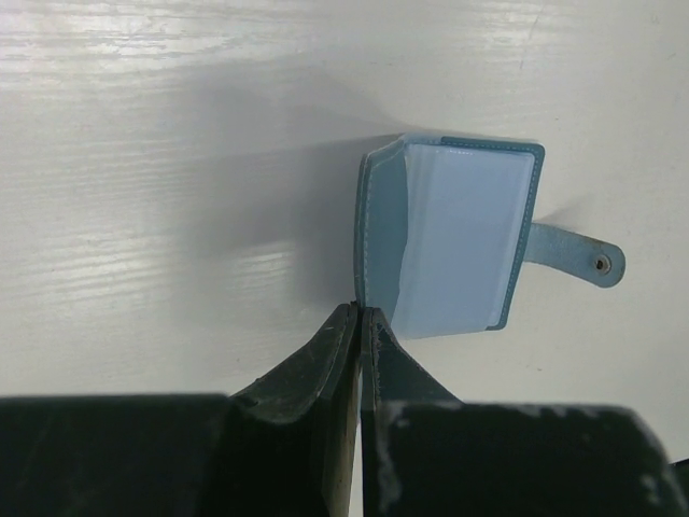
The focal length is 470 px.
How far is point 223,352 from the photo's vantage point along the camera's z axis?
22.9 cm

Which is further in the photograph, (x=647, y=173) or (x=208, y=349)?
(x=647, y=173)

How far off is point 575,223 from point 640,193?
0.045 metres

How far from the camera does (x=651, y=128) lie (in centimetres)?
24.3

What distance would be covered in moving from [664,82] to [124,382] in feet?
1.019

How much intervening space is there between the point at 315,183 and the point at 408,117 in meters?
0.051

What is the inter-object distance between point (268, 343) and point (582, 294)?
18.6 cm

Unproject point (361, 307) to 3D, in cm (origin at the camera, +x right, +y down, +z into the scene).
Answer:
(0.6, 1.5, 14.7)

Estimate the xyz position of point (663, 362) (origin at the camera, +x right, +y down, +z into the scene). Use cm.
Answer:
(22.5, 7.3, 31.0)

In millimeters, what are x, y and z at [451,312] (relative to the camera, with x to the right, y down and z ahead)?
(54, 27, 230)

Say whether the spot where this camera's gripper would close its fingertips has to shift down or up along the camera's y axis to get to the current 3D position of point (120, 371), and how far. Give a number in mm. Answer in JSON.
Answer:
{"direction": "down", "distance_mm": 33}

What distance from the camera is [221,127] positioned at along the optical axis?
0.194 m

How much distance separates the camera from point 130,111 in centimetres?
18.5

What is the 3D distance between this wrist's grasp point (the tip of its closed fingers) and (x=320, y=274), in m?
0.080

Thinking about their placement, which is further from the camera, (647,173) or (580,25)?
(647,173)

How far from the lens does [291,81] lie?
7.64 inches

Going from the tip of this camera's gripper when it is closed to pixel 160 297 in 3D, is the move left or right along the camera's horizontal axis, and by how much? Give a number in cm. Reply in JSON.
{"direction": "left", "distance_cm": 8.7}

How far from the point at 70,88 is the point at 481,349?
9.10 inches

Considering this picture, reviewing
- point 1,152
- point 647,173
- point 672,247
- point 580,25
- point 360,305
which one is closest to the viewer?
point 360,305

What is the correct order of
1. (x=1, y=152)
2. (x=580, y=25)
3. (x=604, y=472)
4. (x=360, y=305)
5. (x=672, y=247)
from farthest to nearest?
(x=672, y=247), (x=580, y=25), (x=1, y=152), (x=360, y=305), (x=604, y=472)

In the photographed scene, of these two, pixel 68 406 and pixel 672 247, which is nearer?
pixel 68 406

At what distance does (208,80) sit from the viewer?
18.7cm

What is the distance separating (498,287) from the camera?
0.744 feet

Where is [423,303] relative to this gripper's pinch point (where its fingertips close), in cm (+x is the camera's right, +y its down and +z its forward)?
(3.2, 0.3, 7.6)

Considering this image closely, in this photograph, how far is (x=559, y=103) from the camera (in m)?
0.225

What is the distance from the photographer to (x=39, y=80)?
0.175 m

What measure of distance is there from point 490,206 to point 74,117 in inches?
6.77
